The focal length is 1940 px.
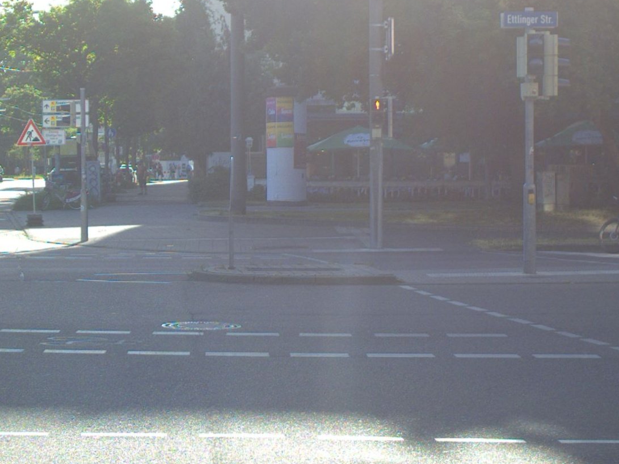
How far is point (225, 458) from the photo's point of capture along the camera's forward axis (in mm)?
10726

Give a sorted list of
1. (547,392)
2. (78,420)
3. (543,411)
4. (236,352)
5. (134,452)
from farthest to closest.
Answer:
(236,352) > (547,392) > (543,411) > (78,420) > (134,452)

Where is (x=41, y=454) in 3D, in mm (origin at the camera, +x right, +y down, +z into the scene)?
(-1475, 1218, 10690)

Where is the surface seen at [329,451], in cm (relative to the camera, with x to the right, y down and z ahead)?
(12, 123, 1102)

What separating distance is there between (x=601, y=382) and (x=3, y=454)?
5.77 metres

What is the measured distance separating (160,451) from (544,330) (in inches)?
341

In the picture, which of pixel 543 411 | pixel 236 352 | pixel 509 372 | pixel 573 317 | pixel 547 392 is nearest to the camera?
pixel 543 411

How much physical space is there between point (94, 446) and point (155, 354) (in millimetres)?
5373

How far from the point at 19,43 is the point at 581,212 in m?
35.3

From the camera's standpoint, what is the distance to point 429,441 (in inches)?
456

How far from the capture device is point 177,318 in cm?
1986

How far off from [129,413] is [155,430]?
0.70 metres

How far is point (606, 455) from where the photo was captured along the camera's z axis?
11.2 metres

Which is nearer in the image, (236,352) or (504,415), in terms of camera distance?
(504,415)

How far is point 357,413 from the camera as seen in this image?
12.7 m

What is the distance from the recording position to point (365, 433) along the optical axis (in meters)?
11.9

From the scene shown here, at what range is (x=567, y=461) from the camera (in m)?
10.9

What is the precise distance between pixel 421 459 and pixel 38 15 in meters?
69.2

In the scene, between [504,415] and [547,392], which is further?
[547,392]

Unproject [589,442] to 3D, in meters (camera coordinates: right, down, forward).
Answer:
(1.67, 1.24, 11.71)

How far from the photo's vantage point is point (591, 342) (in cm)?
1783

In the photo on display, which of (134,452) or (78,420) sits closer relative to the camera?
(134,452)

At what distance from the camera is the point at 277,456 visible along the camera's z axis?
35.1ft
